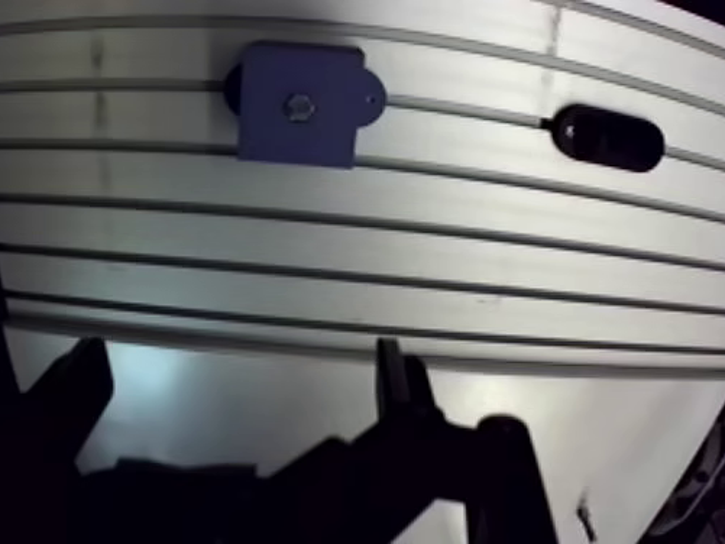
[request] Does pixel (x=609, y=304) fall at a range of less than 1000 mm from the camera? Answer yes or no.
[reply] Yes.
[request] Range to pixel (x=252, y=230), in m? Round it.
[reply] 0.44 m.
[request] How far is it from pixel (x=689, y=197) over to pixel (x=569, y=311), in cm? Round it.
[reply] 16 cm.
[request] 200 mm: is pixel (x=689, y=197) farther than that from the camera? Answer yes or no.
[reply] Yes.
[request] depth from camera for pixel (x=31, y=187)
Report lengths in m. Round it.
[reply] 0.41 m.
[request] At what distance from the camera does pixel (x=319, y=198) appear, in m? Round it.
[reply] 0.43 m.
